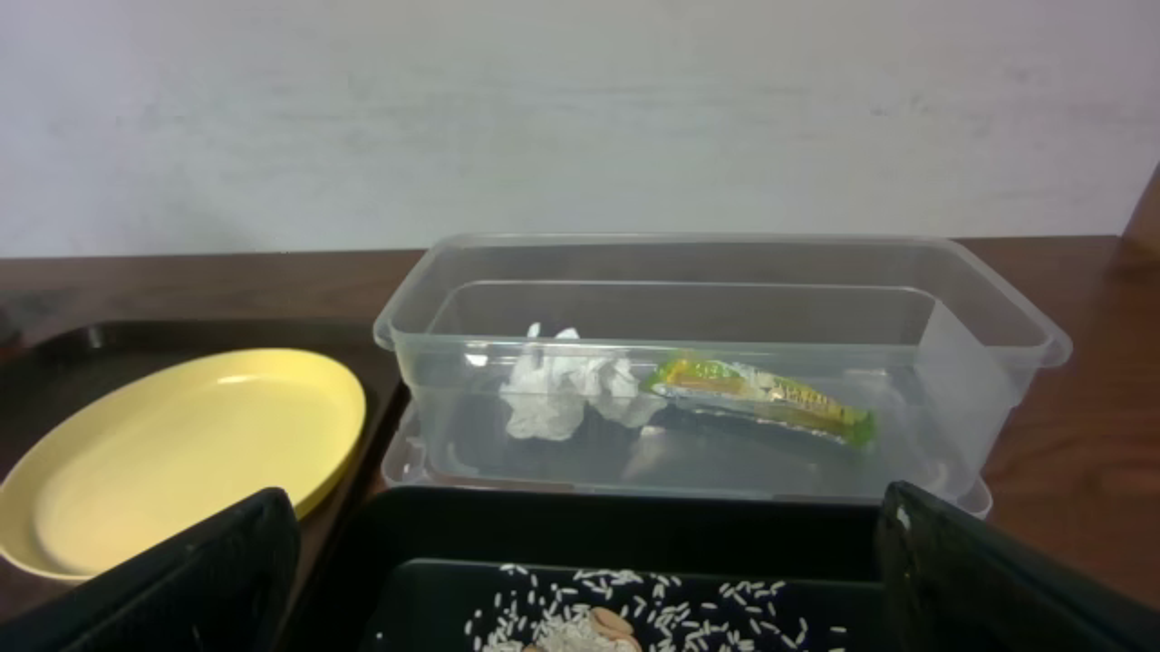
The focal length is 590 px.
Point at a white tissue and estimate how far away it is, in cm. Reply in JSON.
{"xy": [553, 381], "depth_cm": 28.5}
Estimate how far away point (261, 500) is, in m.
0.088
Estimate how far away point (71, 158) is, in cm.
58.1
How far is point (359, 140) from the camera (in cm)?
56.6
